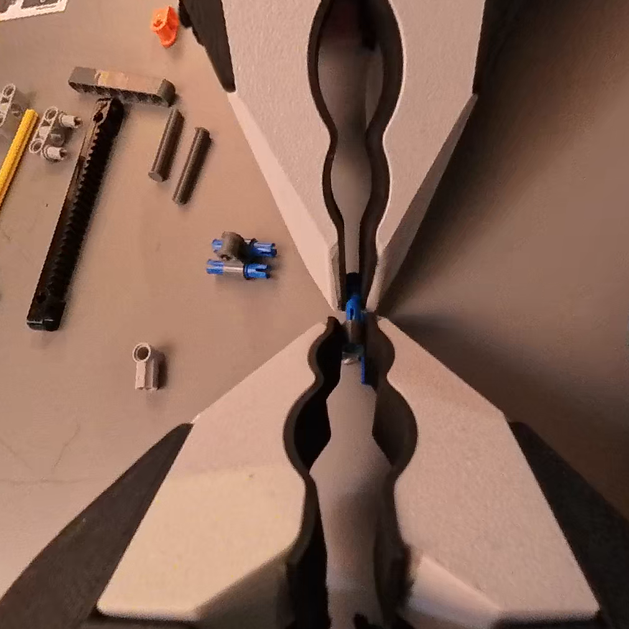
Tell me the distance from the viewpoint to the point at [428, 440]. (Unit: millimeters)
86
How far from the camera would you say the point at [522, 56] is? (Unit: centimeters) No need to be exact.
18
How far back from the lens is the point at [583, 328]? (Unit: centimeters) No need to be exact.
14
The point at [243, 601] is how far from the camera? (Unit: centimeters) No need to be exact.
6
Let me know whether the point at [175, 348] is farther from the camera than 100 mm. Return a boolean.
True
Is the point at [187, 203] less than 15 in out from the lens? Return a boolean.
True
